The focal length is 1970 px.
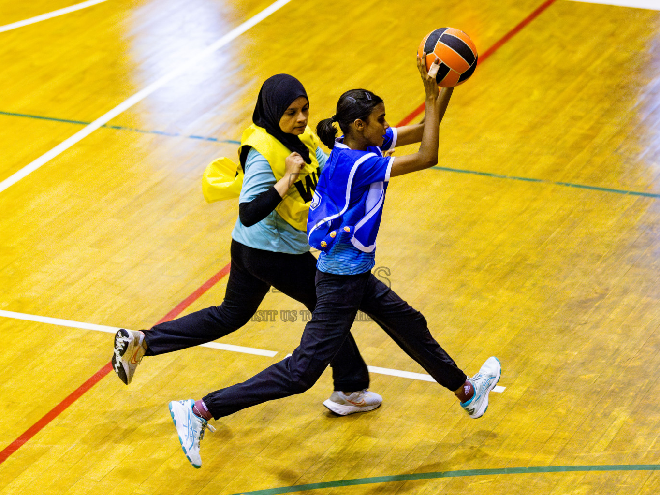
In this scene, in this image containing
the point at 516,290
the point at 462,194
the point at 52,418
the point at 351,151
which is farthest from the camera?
the point at 462,194

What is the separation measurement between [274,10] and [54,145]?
6.54m

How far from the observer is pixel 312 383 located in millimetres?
10140

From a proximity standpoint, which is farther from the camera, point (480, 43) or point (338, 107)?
point (480, 43)

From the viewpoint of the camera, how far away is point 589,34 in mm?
21927

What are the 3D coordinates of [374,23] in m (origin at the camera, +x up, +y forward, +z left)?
(2.62, 23.05, -0.52)

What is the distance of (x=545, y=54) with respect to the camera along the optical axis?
21048 mm

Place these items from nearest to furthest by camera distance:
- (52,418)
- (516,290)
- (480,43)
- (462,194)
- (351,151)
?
(351,151)
(52,418)
(516,290)
(462,194)
(480,43)

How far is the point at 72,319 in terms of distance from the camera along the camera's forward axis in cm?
1335

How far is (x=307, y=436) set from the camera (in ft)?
36.4

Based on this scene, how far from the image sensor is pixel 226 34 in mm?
22945

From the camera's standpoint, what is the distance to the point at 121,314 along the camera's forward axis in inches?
530

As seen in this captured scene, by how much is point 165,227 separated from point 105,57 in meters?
6.67

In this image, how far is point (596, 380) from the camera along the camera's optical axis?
38.6 feet

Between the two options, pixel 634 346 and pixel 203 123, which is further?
pixel 203 123

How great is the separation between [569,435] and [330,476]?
4.57 ft

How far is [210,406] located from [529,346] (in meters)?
2.81

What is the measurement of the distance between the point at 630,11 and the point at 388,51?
3.37m

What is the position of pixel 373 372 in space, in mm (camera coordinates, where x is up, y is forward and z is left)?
(-773, 12166, -265)

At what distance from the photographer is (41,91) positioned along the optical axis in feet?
66.7

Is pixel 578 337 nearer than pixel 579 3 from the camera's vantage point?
Yes

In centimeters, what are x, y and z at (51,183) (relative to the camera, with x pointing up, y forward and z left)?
(55, 1694, 239)

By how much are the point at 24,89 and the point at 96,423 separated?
9.64 m
